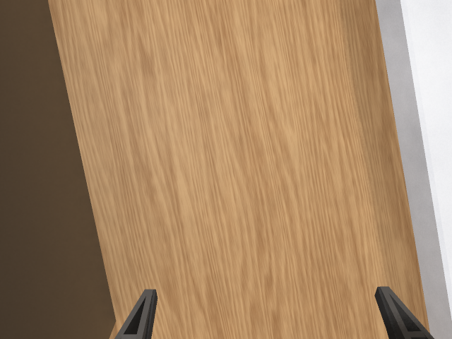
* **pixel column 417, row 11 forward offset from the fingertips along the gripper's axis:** 15.4 centimetres
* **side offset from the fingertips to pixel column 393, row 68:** right by 8.9 centimetres
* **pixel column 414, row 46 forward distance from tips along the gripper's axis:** 14.3 centimetres
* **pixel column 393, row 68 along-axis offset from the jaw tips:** 15.5 centimetres
